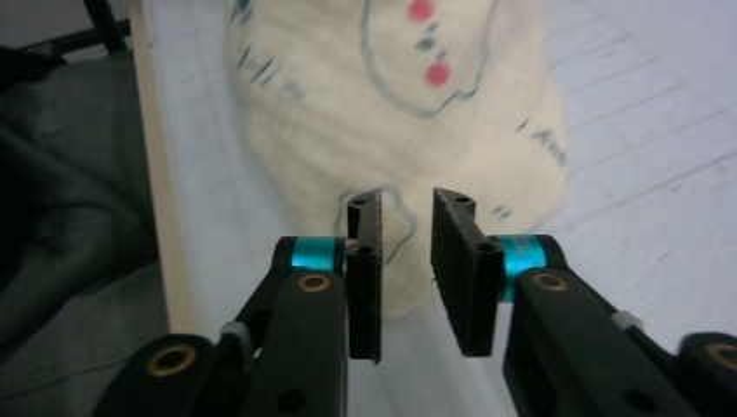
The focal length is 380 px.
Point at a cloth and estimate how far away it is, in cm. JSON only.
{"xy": [365, 112], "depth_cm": 13.7}
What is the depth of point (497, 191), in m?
0.142
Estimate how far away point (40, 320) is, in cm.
23.5
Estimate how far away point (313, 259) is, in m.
0.080
